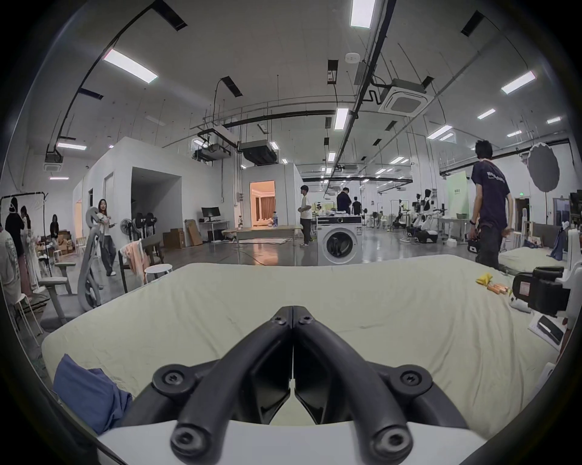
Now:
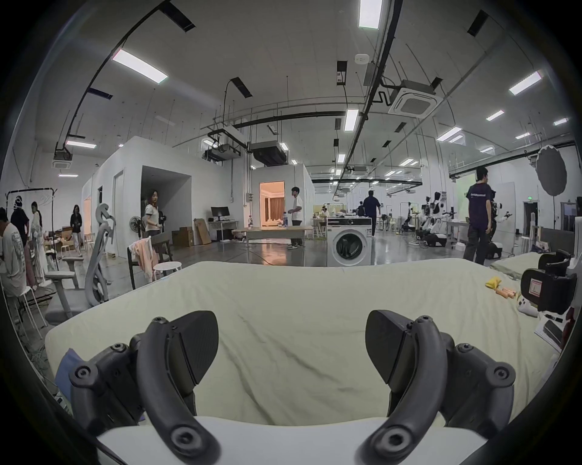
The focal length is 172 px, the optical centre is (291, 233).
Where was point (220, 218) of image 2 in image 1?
[211, 218]
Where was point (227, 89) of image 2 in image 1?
[218, 89]
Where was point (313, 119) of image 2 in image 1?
[303, 118]
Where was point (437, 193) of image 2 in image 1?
[428, 191]
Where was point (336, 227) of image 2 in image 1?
[326, 226]
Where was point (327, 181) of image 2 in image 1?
[318, 179]
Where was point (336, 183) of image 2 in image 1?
[326, 182]
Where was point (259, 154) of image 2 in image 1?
[249, 153]
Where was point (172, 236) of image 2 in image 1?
[163, 238]
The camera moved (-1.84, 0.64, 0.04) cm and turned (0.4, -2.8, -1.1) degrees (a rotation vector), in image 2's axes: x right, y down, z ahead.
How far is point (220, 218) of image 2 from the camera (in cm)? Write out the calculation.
Same point in image 1: (211, 218)
Lens distortion: too large to triangulate
Depth ≈ 584.7 cm
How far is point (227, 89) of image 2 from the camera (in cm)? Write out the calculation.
Same point in image 1: (218, 89)
Lens distortion: too large to triangulate
Depth ≈ 414.9 cm
